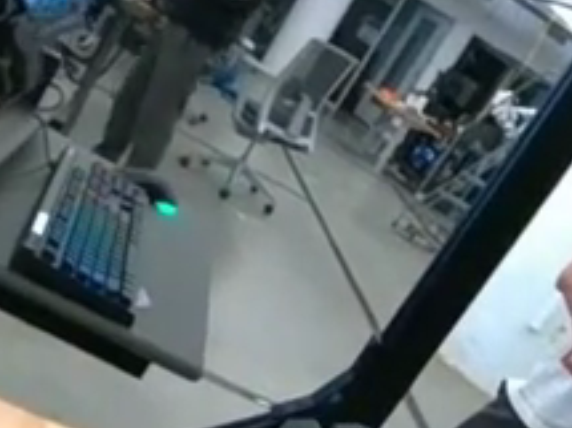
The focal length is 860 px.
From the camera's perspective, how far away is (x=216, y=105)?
5.323 meters

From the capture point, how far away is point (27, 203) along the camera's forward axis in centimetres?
114.6

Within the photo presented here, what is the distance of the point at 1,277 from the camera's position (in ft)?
3.085

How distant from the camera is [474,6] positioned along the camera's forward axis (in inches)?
203.90

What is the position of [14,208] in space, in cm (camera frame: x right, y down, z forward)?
(-35.0, -0.6, 110.1)

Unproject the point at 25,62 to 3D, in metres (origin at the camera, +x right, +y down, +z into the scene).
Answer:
(-0.147, -0.084, 0.488)

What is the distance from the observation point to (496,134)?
5.176 metres

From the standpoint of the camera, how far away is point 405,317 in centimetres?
68.8

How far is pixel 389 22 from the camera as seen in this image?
5.275 m

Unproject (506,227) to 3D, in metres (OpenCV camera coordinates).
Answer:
(0.168, 0.012, 0.668)

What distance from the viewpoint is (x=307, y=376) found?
3.421m

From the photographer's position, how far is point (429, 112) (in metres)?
5.298
